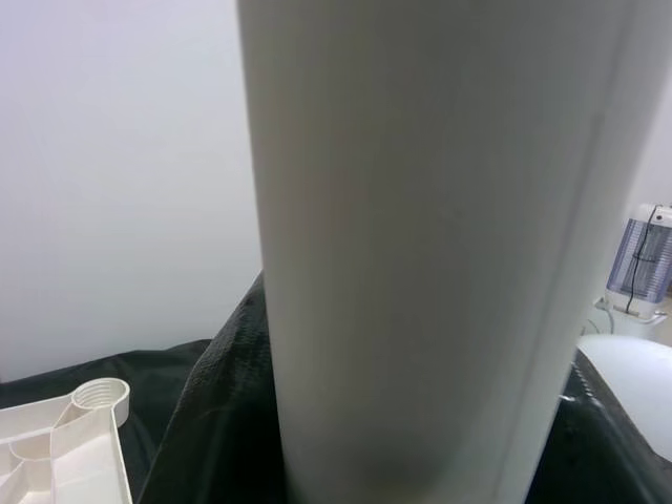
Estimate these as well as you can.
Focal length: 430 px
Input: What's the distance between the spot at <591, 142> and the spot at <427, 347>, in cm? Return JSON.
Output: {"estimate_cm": 3}
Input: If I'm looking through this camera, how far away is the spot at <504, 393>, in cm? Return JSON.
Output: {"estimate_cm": 6}
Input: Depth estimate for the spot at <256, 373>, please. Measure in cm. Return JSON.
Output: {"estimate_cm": 6}
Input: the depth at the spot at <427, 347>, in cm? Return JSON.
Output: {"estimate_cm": 6}
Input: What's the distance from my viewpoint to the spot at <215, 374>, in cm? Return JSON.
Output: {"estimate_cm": 6}
